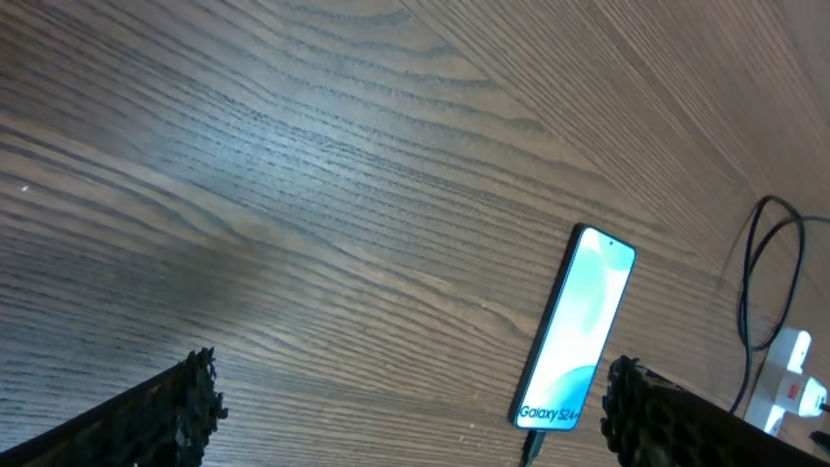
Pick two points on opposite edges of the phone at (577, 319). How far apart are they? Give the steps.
Actual span ≈ 15.5 cm
Edge pixels: (538, 430), (608, 235)
Span in pixels = √((608 - 538)² + (430 - 235)²) = 207 px
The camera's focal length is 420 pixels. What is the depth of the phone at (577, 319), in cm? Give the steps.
Distance = focal length · actual span / span in pixels = 420 · 15.5 / 207 = 31.4 cm
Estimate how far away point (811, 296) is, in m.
0.610
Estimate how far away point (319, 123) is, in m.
0.199
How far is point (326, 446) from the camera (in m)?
0.233
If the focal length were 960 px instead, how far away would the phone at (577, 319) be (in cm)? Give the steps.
Distance = focal length · actual span / span in pixels = 960 · 15.5 / 207 = 71.9 cm
